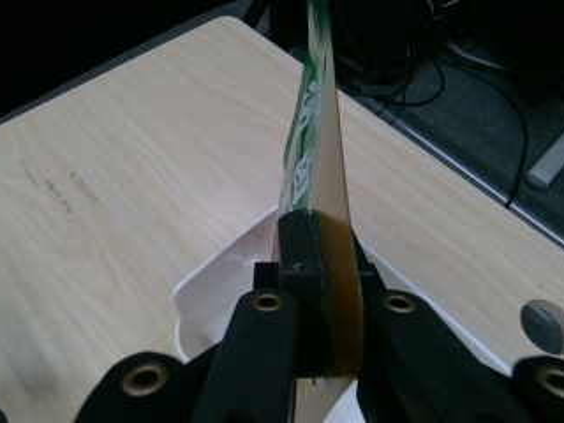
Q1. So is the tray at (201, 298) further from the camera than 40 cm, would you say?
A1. no

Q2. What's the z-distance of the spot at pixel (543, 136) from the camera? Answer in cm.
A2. 139.2

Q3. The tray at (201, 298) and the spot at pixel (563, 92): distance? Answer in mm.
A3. 1764

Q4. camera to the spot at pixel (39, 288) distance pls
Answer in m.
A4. 0.339

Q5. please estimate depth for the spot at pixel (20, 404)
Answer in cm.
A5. 29.2

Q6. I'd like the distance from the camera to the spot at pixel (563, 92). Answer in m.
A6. 1.512

